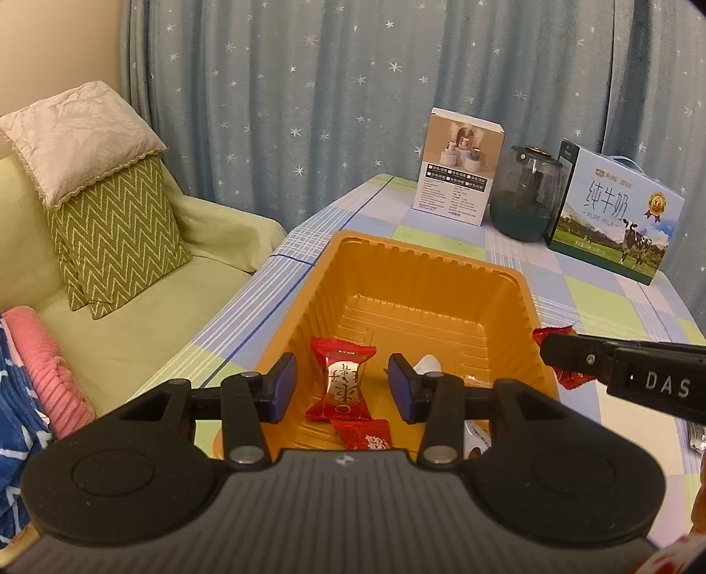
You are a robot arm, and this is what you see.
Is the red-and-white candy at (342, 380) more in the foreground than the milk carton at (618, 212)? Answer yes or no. yes
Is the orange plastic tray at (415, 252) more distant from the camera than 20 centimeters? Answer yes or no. yes
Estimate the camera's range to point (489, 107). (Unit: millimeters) Point (489, 107) sits about 637 millimeters away.
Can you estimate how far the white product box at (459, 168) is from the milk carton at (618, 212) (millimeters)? ~319 millimeters
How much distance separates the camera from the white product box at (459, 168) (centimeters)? 52.3 centimeters or so.
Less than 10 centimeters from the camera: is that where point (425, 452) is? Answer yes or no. yes
